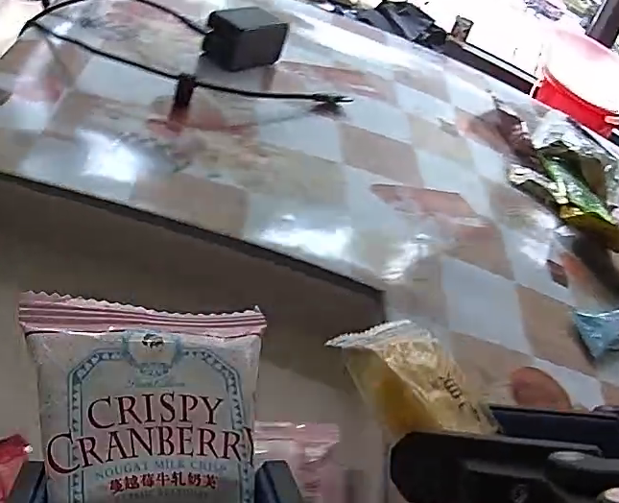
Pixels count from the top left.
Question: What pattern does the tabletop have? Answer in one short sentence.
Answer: It has a checkered pattern of pale and tan squares with reddish patches.

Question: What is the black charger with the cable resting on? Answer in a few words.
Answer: A shiny tabletop

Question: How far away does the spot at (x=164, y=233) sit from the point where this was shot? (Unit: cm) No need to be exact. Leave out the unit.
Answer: 27

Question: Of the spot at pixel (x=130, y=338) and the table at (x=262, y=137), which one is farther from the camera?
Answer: table at (x=262, y=137)

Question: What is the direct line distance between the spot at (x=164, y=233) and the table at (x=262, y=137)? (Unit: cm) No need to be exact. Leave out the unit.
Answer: 16

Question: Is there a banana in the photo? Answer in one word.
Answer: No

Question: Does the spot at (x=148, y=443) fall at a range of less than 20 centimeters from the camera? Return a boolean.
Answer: True

